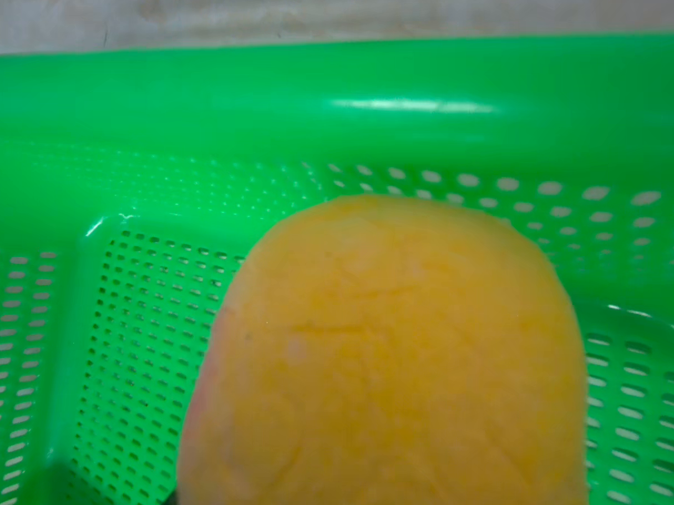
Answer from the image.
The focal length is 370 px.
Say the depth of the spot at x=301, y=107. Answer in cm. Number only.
6.9
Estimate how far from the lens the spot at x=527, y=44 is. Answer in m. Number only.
0.052
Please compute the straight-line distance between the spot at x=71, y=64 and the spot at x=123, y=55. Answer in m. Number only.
0.017
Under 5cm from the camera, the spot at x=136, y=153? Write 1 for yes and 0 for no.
0
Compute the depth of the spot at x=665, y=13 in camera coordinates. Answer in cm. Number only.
11.8
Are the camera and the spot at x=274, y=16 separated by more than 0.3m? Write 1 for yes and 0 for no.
0
